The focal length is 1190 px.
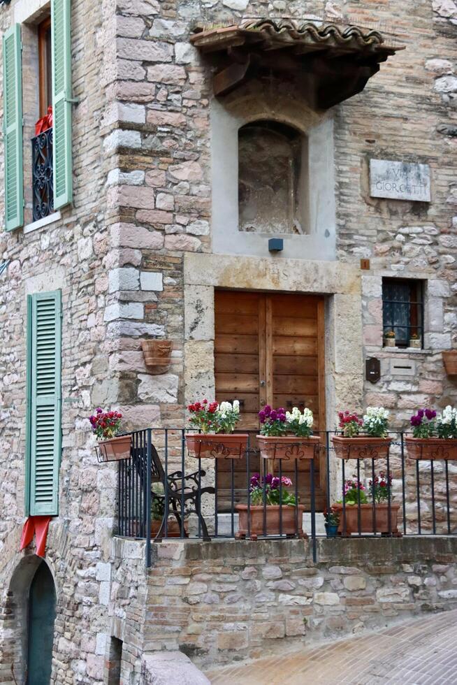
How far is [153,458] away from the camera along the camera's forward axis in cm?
1010

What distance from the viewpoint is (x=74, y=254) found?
1161 cm

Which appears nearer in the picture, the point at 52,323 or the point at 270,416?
the point at 270,416

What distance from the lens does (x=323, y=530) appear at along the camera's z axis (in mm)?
10961

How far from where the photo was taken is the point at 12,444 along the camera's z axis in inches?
500

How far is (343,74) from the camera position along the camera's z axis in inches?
435

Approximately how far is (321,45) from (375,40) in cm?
50

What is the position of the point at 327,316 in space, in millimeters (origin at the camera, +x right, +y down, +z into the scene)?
(960, -248, 11531)

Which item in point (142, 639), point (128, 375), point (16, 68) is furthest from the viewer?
point (16, 68)

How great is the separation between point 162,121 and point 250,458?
3251 mm

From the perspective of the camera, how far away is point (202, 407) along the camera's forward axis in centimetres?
960

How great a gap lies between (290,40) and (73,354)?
3595 mm

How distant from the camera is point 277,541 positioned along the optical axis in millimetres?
9375

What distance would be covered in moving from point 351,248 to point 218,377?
181cm

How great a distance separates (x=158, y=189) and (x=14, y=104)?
108 inches

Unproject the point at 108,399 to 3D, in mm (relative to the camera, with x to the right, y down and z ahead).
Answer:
(-1084, 515, 10742)

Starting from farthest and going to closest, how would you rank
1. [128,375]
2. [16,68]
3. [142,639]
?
1. [16,68]
2. [128,375]
3. [142,639]

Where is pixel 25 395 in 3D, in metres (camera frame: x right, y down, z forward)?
(-2.08, 0.54, 12.20)

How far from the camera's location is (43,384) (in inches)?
470

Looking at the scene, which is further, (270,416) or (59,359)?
(59,359)

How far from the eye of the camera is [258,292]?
37.4 ft

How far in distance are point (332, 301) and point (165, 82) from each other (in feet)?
8.54

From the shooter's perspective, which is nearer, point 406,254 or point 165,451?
point 165,451
